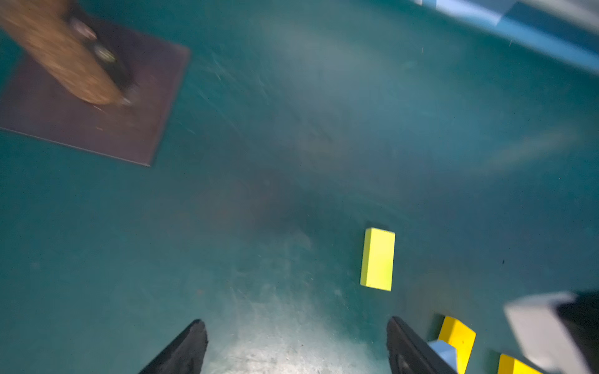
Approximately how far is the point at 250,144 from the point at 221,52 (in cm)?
11.5

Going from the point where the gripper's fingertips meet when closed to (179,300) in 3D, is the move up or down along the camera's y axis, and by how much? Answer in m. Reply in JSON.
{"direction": "down", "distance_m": 0.038}

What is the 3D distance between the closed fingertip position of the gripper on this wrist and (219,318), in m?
0.14

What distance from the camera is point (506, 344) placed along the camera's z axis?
0.827 ft

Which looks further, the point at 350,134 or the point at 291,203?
the point at 350,134

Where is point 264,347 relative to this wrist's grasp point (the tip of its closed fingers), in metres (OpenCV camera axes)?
(-0.031, 0.084, 0.107)

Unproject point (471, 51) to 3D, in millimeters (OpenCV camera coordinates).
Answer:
(280, -221, 335)

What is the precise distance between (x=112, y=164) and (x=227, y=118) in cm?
12.1

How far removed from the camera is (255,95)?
0.25m

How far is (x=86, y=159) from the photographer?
204 millimetres

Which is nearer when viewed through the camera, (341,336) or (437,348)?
(437,348)

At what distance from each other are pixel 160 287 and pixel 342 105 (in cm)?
27.6

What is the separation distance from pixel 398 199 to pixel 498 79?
0.28 m

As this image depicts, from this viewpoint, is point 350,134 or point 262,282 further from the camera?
point 350,134

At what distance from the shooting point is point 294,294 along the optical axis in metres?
0.22

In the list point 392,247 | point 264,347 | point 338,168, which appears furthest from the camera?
point 338,168

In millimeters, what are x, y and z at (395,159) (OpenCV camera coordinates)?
(128, -47, 270)

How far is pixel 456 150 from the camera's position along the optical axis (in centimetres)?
29.1

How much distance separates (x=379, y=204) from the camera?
253 millimetres

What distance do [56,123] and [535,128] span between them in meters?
0.62

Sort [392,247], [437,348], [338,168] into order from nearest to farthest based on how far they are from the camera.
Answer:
[437,348], [392,247], [338,168]

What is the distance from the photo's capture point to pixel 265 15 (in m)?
0.27

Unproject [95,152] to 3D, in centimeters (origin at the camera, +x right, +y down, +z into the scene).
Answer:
(-19.6, -4.3, 20.6)

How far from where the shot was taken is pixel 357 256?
23.6 centimetres

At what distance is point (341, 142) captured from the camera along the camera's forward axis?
25.9cm

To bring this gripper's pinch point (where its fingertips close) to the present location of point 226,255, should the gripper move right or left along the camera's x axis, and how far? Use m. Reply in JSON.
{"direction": "left", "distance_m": 0.070}

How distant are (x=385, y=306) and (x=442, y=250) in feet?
0.33
